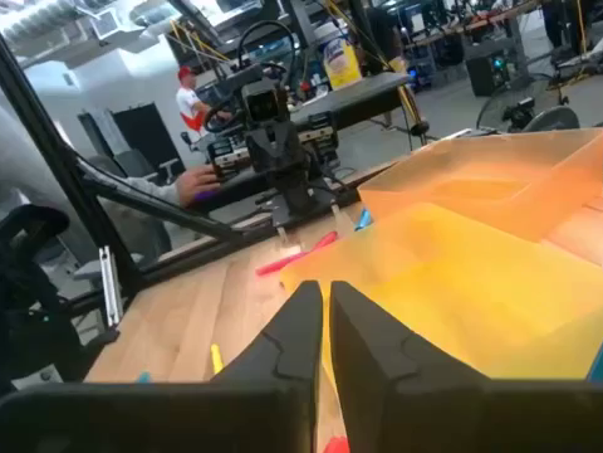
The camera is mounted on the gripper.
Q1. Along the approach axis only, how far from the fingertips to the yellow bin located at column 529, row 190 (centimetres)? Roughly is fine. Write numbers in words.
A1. Twenty-nine centimetres.

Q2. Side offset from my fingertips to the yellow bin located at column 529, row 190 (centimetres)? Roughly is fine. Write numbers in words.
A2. Right twenty-three centimetres.

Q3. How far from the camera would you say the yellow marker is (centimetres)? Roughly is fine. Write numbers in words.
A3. Forty-eight centimetres.

